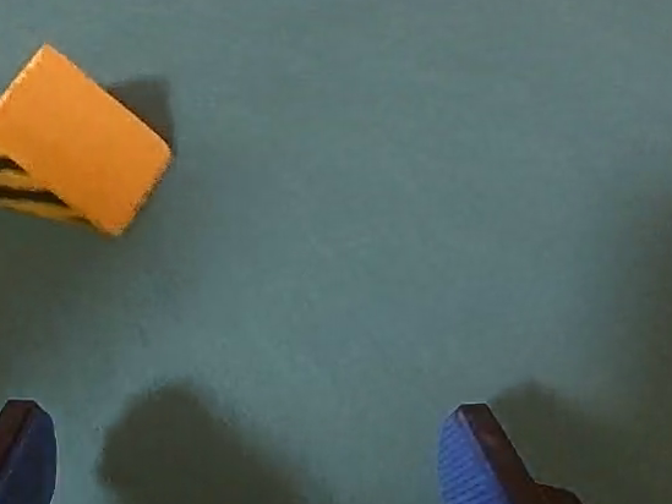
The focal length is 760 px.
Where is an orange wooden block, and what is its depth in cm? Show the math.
Location: (59, 147)
Endpoints: (25, 212), (112, 97)
Size in the image = √((112 - 25)² + (212 - 97)²) = 144 px
Physical size ≈ 3.4 cm
Distance from the camera = focal length · physical size / size in the image = 760 · 3.4 / 144 = 17.9 cm
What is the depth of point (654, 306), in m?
0.142
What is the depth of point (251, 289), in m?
0.156
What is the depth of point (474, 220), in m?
0.163
